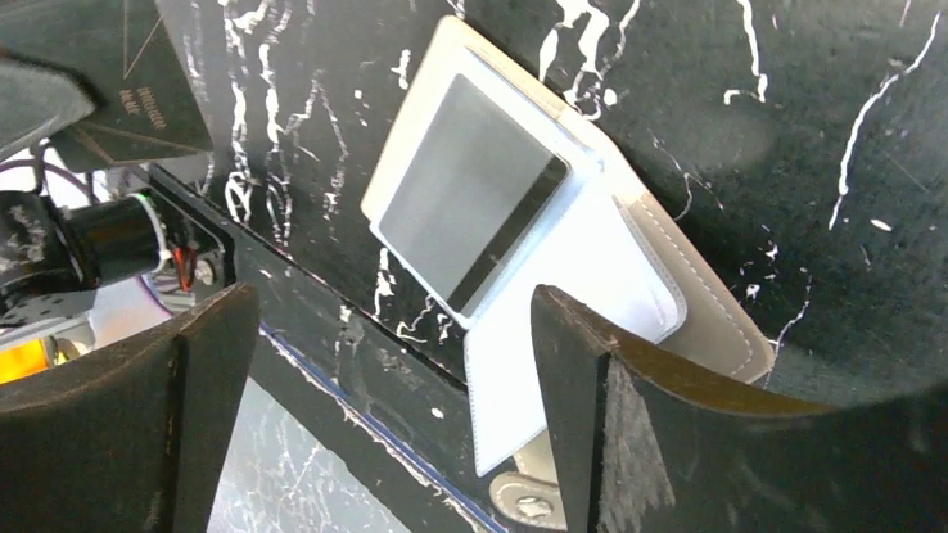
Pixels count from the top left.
Which way could the thin dark card seen at (93, 45) slide in the image and risk hitting the silvery credit card seen at (470, 194), left or right?

Right

Which direction, as seen by the camera, would carry the silvery credit card seen at (470, 194) away from the thin dark card seen at (93, 45) rather than toward it: left or right?

Right

Starting a slow downward pan at the top of the picture, which would a viewer see before the other: the thin dark card seen at (93, 45) or the silvery credit card seen at (470, 194)?

The thin dark card

Measuring in pixels up from the bottom edge of the photo, is the silvery credit card seen at (470, 194) at a lesser height than the thin dark card seen at (93, 45)?

Yes

